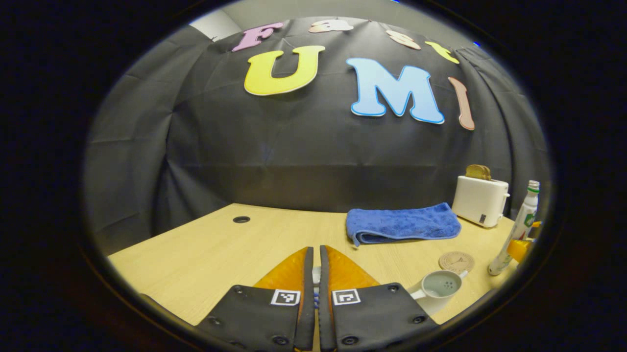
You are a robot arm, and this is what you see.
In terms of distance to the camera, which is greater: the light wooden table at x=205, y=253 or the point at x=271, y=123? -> point at x=271, y=123
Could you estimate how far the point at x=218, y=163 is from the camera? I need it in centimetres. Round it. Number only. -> 62
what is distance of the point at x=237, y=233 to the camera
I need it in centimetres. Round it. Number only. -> 39
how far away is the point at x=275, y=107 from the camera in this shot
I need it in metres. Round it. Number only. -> 0.56
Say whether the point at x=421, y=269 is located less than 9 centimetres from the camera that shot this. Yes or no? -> no
